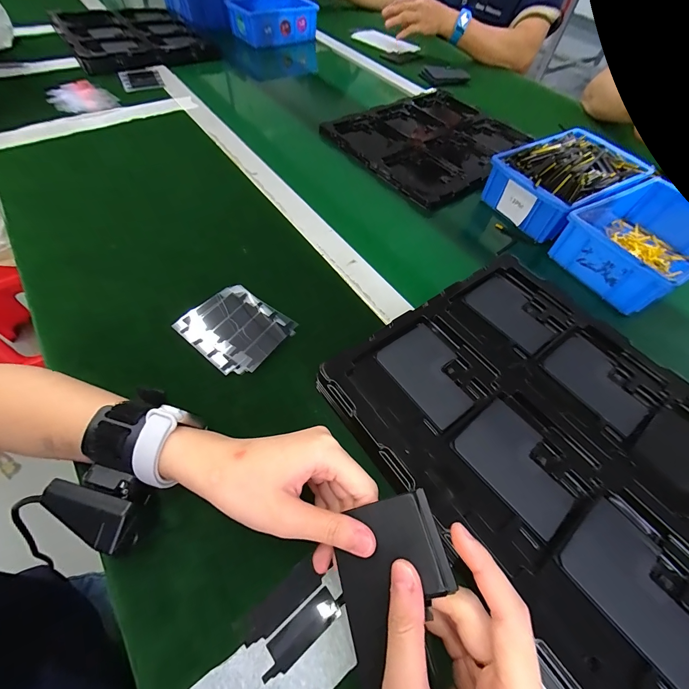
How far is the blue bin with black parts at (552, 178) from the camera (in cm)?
47.8
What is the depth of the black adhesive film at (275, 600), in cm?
21.9
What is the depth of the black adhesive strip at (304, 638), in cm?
21.2
